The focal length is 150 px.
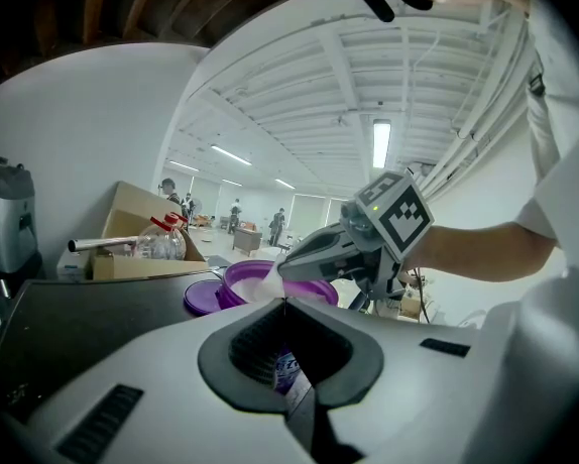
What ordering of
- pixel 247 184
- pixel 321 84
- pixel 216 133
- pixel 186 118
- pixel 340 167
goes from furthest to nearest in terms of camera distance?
pixel 247 184
pixel 340 167
pixel 216 133
pixel 186 118
pixel 321 84

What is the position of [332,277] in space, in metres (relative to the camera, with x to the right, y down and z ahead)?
(0.052, 0.055, 0.178)

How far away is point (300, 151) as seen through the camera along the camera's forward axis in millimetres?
3157

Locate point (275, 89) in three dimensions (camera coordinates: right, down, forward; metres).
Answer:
(-0.151, -1.733, 1.421)

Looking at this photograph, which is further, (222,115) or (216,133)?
(216,133)

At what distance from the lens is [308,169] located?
4112 mm

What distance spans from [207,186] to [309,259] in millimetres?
5730

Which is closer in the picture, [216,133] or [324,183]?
[216,133]

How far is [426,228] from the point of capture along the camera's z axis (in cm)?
13.4

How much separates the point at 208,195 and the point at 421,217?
5.740 meters

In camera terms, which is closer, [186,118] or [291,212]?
[186,118]

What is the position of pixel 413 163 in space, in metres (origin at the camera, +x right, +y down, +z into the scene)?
(2.261, -1.209, 2.205)

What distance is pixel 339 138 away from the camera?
7.616 ft

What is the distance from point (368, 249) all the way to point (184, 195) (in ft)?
20.389

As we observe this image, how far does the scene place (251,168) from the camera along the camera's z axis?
4.591 meters

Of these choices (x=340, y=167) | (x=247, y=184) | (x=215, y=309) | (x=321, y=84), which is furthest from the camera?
(x=247, y=184)

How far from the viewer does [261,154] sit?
3.549 meters

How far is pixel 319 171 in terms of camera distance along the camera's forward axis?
419.1cm

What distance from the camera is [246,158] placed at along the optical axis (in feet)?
12.783

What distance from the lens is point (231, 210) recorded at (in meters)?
4.875

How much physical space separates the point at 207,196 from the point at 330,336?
576.1 cm

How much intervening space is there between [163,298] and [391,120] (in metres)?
2.245

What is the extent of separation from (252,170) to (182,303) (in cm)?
498.8
